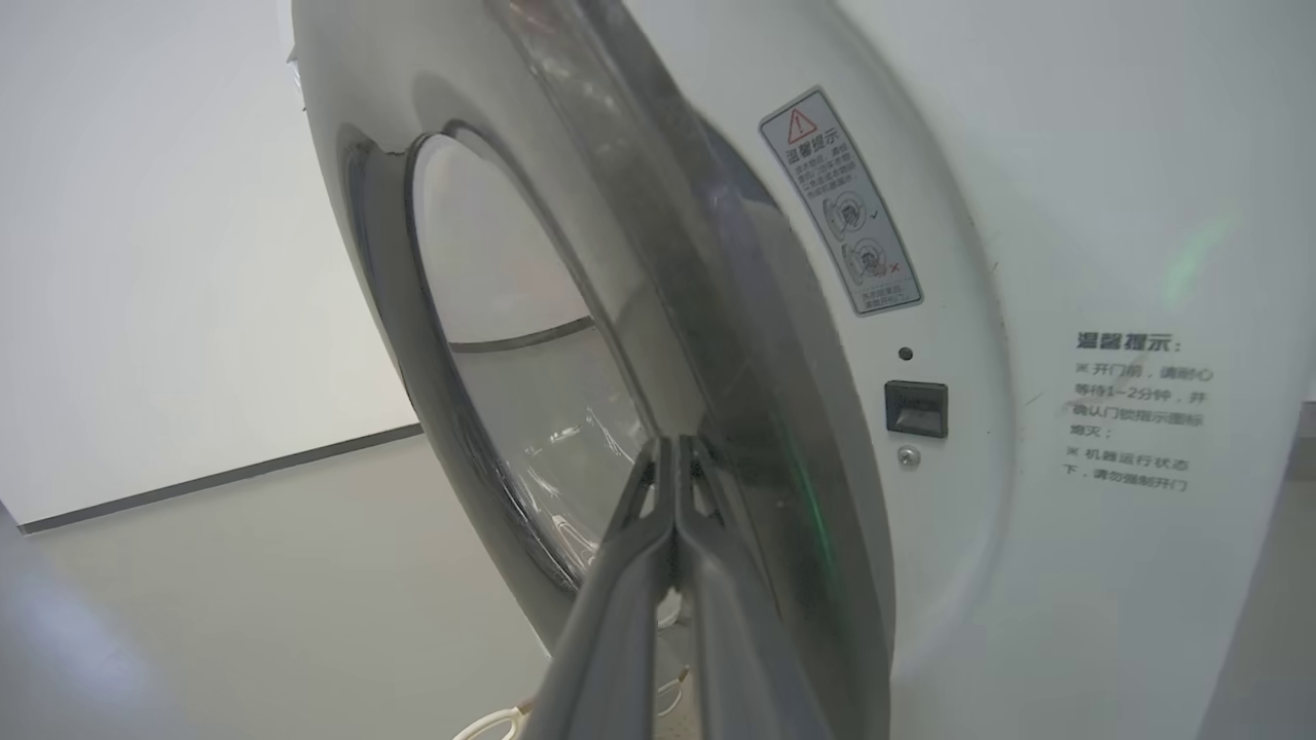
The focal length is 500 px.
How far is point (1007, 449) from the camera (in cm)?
15.1
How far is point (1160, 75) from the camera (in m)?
0.097
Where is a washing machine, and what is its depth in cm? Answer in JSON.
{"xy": [884, 243], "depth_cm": 16.2}
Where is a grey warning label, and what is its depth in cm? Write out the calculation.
Pixel: (802, 130)
Opposite edges: (789, 104), (897, 306)
Size in the image = sqrt((897 - 789)^2 + (306 - 104)^2) = 229 px
Real size: about 7.7 cm
Depth = focal length * real size / size in the image = 500 * 7.7 / 229 = 16.8 cm
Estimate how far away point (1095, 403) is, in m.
0.128
